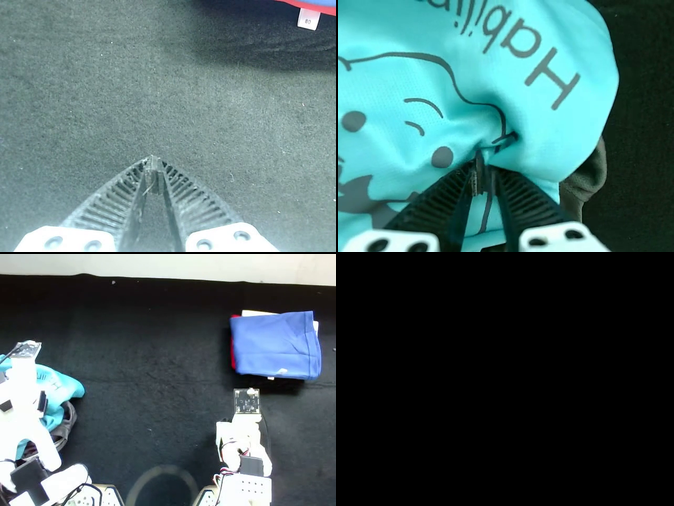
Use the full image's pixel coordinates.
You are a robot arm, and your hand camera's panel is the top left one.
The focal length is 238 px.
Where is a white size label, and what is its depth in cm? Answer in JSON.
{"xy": [305, 20], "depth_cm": 17.7}
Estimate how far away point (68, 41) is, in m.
0.171
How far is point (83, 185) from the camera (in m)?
0.147
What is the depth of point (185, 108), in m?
0.161
